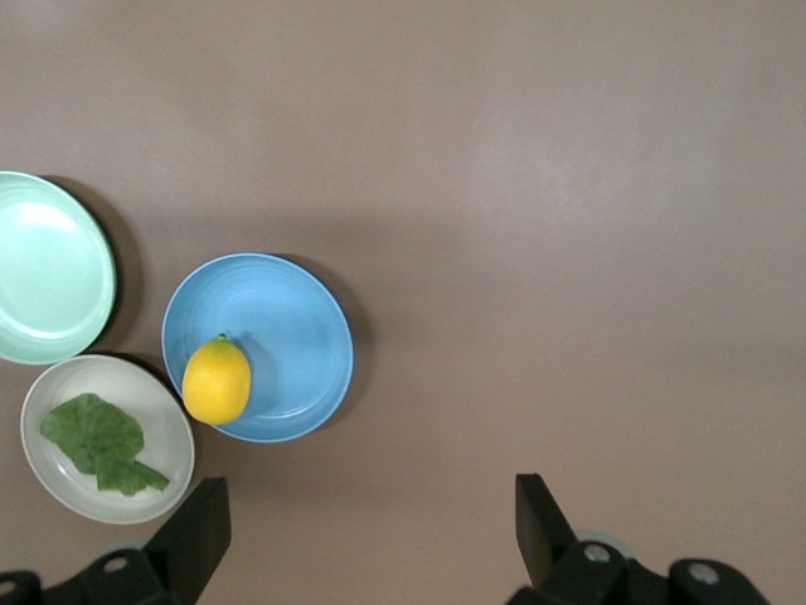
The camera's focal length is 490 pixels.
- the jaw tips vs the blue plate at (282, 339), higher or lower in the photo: lower
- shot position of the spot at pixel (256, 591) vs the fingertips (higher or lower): lower
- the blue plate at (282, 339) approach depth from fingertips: 34.7 cm
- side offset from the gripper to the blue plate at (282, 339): 11.5 cm to the left
